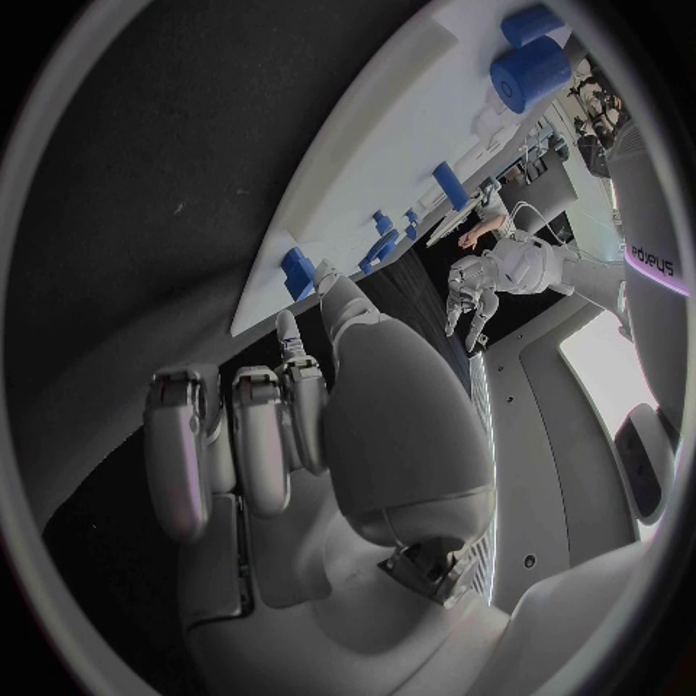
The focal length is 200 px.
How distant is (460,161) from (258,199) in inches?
9.88

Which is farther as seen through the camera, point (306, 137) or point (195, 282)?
point (195, 282)

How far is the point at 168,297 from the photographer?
0.244 feet

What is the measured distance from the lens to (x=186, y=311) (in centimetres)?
9.5

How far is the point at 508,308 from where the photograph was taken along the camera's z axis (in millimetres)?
2554

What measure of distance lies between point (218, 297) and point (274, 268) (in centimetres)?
4.3

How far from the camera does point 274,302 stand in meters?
0.18

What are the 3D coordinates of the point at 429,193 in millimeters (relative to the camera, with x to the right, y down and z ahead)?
(115, -165, 212)

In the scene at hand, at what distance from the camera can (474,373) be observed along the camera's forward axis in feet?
8.75

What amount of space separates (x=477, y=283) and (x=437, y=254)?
286.5cm

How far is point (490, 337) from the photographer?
9.250 feet

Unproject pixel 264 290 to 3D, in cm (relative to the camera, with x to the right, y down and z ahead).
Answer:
(-6.2, -3.7, 14.6)

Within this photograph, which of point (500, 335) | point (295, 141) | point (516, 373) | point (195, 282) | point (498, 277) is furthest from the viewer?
point (500, 335)

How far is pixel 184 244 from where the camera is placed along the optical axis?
62 millimetres

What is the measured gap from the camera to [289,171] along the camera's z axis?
7.5 centimetres

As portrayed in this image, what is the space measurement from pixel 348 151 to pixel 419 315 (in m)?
1.78

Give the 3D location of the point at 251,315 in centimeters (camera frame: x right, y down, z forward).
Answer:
(-8.4, -2.5, 16.7)

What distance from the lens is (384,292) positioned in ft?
4.20

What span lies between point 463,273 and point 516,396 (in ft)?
7.29

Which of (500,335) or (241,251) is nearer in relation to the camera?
(241,251)

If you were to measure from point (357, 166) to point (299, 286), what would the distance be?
68 millimetres

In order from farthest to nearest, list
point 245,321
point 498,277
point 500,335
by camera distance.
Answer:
point 500,335 > point 498,277 > point 245,321

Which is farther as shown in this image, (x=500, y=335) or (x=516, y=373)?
(x=500, y=335)
